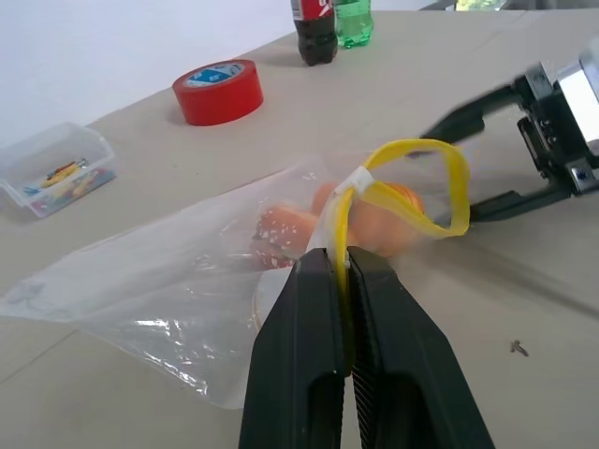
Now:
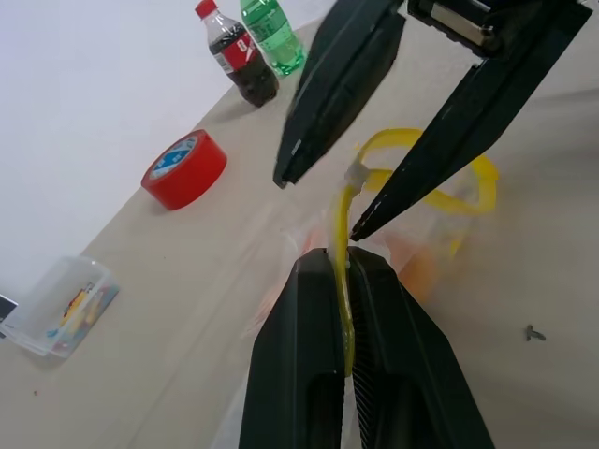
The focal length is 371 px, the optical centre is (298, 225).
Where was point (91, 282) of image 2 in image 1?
[85, 159]
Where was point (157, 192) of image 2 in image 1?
[185, 101]
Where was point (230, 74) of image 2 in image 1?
[298, 21]
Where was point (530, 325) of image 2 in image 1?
[517, 341]
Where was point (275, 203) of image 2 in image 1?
[302, 159]
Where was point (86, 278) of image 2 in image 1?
[83, 152]
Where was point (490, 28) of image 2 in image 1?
moved
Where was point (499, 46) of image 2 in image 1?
moved
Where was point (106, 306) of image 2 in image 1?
[97, 186]
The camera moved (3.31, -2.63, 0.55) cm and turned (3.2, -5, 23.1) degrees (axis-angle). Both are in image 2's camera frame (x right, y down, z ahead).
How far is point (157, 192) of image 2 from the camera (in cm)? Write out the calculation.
Match in image 1: (185, 101)
Lens distortion: small
Corrected for the turn = (185, 101) rotated by (-3.2, 5, -23.1) degrees = (186, 172)
Disparity in x = 186 - 157 = 29 px
Pixels from centre = 186 - 298 = -112 px
Depth = (focal length * move right - pixels from centre * move ahead) / disparity = (371 * 3.31 - (-112) * 0.55) / 29 = (1228.01 - (-61.6)) / 29 = 1289.61 / 29 = 44.5 cm
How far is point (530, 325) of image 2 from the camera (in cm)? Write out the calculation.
Match in image 1: (517, 341)
Lens distortion: small
Corrected for the turn = (517, 341) rotated by (-3.2, 5, -23.1) degrees = (601, 262)
Disparity in x = 601 - 530 = 71 px
Pixels from centre = 601 - 298 = 303 px
Depth = (focal length * move right - pixels from centre * move ahead) / disparity = (371 * 3.31 - 303 * 0.55) / 71 = (1228.01 - 166.65) / 71 = 1061.36 / 71 = 14.9 cm
